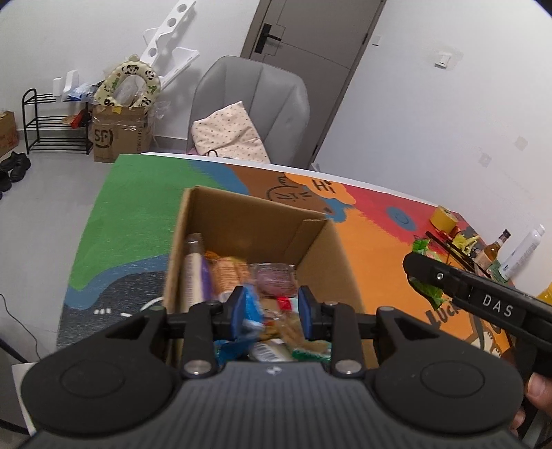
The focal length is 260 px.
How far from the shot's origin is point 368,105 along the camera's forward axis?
1.56 m

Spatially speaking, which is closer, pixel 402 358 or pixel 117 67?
pixel 402 358

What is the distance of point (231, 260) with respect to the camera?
0.28m

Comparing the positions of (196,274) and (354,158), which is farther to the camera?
(354,158)

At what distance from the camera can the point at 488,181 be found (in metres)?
0.79

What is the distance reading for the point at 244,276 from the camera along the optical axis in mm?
267

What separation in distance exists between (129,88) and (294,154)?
1.13 metres

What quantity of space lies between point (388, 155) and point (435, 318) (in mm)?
1265

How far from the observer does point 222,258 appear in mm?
279

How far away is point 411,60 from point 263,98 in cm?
103.2

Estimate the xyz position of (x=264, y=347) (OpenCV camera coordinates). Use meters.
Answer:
(-0.007, 0.094, 0.195)

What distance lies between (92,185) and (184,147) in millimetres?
751

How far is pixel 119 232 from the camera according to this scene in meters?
0.29

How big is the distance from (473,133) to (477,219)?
396 mm

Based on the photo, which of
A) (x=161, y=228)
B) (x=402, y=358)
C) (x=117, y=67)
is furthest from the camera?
(x=117, y=67)

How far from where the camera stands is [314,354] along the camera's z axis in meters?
0.18

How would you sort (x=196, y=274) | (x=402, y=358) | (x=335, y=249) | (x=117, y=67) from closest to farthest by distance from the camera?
(x=402, y=358) < (x=196, y=274) < (x=335, y=249) < (x=117, y=67)

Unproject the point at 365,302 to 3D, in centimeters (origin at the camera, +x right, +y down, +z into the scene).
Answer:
(13.3, 10.2, 34.6)

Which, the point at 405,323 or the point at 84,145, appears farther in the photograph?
the point at 84,145

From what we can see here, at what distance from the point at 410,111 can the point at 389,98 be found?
0.23 m

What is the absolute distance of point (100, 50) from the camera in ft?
3.73

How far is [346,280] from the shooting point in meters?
0.23

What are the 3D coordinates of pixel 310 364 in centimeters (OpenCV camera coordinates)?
(1.0, 3.5, 6.1)
